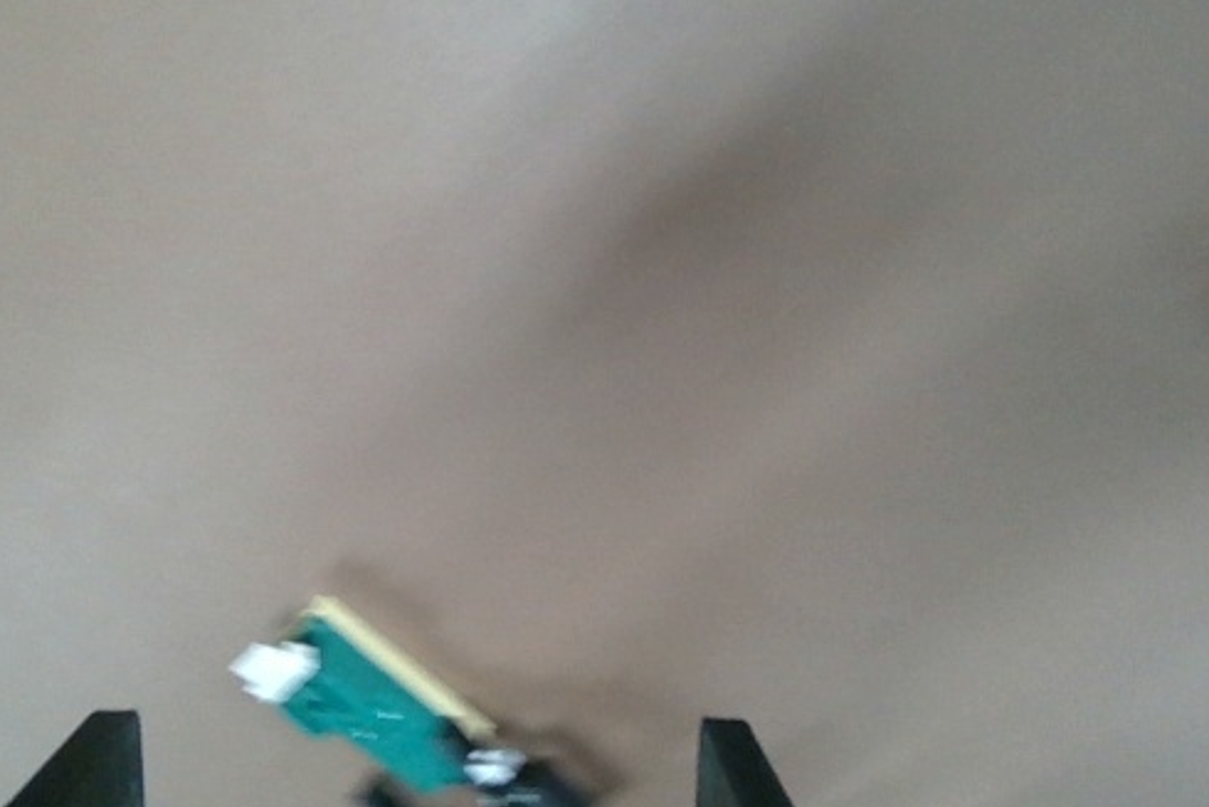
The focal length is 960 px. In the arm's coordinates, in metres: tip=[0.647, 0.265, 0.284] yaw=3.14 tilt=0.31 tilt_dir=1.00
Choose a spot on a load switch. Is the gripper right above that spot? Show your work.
Load switch: at (356, 689)
Where the gripper would land: (570, 289)
Error right in the image ≈ -0.101 m
Error up in the image ≈ -0.201 m
Image right, in the arm's axes = (cos(yaw), sin(yaw)) = (cos(3.14), sin(3.14)) = (-1.000, 0.002)
Image up, in the arm's axes = (-sin(yaw), cos(yaw)) = (-0.002, -1.000)
Move = error right × image right + error up × image up = -0.101 × (-1.000, 0.002) + (-0.201) × (-0.002, -1.000) = (0.101, 0.201) m
Goal = tip + move = (0.647, 0.265) + (0.101, 0.201) = (0.748, 0.466) m
Length of the move = √(0.101² + 0.201²) = 0.225 m
Lined up (within 0.02 m)? 0.225 ≥ 0.02, so no
